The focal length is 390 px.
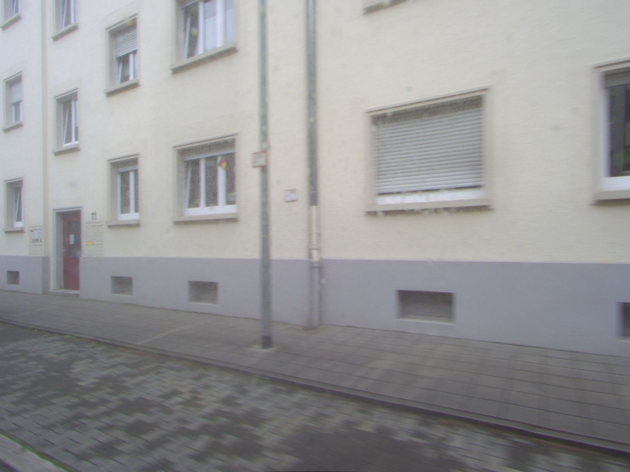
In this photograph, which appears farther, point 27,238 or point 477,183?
point 27,238

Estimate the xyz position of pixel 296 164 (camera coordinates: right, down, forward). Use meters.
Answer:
(-0.31, -1.17, 6.60)

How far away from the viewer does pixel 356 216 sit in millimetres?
6259

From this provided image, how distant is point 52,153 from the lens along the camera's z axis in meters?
11.0

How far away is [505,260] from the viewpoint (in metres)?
5.14

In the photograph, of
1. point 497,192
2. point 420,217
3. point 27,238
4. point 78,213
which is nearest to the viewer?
point 497,192

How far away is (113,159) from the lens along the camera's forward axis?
9271 mm

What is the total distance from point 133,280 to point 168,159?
2830 mm

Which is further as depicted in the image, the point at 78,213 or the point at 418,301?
the point at 78,213

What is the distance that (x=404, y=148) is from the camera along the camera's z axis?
602 centimetres

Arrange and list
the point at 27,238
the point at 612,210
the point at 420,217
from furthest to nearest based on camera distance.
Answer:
the point at 27,238 > the point at 420,217 > the point at 612,210

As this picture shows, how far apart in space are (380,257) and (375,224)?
519 millimetres

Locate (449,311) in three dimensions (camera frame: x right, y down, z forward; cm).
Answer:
(197, 106, 564)

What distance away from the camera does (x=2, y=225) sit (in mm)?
12316

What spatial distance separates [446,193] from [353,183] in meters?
1.44

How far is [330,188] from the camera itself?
6.49 m

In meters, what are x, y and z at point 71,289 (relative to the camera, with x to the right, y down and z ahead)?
(-6.80, 1.45, 10.71)

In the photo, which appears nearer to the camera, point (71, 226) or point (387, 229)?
point (387, 229)

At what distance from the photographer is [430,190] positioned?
5818 millimetres

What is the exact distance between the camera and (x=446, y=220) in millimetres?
5537

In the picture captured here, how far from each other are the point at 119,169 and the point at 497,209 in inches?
331

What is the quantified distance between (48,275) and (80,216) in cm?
199

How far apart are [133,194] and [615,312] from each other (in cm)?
931
